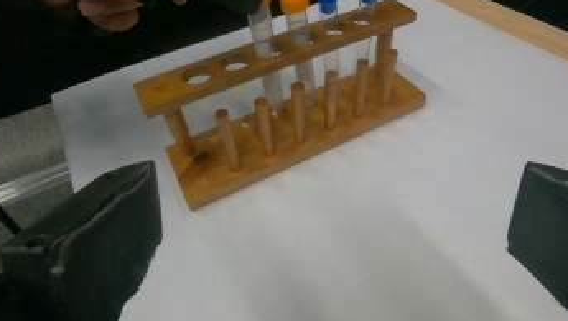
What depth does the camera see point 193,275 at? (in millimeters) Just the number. 251
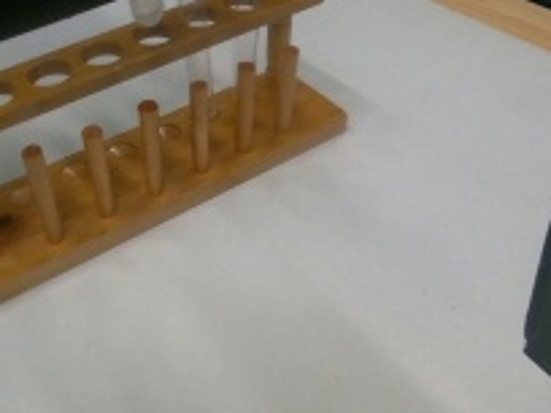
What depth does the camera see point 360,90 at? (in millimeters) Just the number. 422
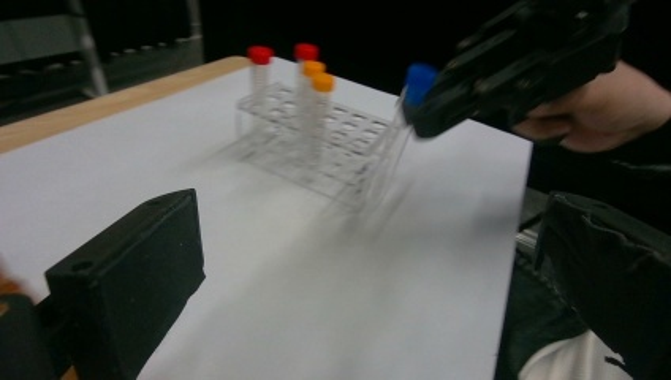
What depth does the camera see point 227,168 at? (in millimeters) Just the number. 387
